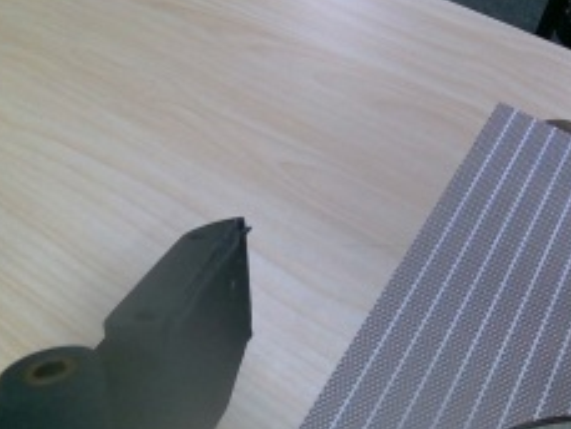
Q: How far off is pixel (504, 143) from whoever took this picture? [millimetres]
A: 303
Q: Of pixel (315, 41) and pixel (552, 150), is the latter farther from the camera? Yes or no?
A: No
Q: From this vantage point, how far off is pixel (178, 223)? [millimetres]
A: 296
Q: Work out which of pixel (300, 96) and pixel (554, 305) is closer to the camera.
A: pixel (554, 305)
